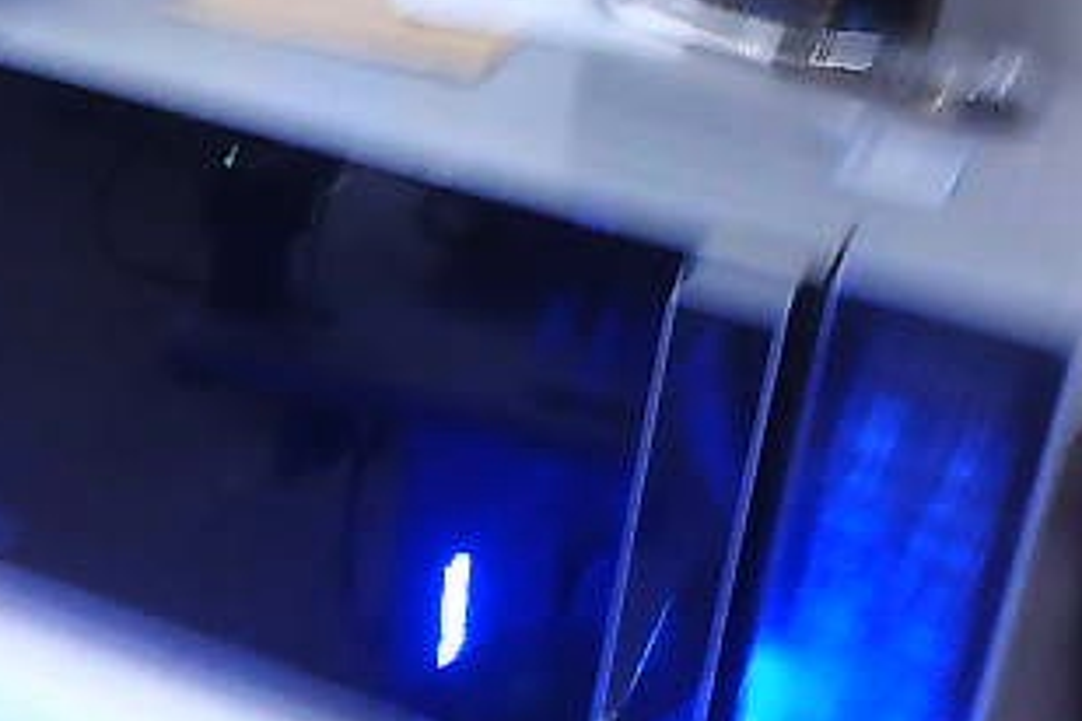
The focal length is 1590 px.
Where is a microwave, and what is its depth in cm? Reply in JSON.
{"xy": [586, 407], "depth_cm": 57.1}
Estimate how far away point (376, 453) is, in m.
0.613
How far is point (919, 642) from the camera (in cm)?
53.4
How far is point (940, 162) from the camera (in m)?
0.641
